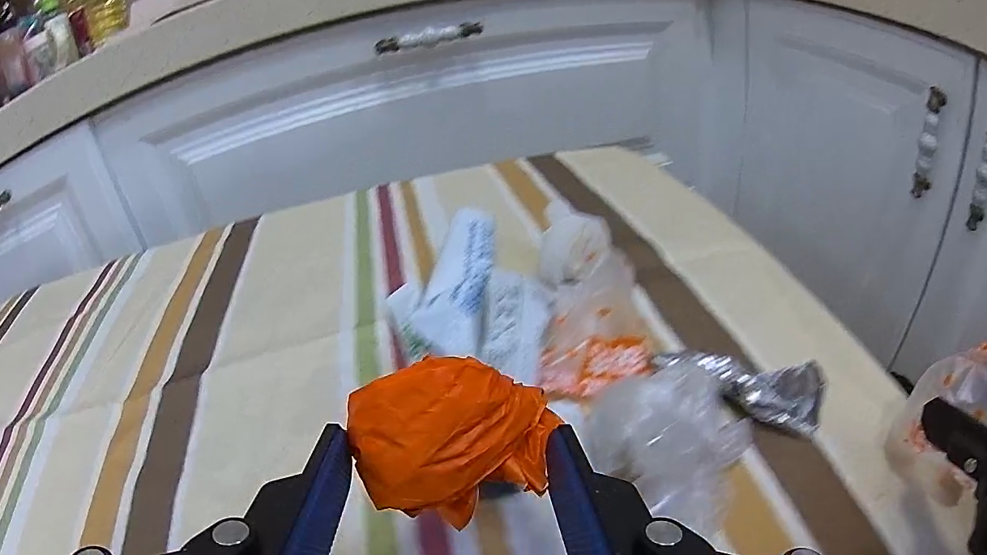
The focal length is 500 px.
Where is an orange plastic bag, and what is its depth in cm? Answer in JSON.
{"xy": [433, 429], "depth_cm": 10.6}
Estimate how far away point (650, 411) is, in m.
0.163
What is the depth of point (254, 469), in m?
0.212
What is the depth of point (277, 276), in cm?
35.1
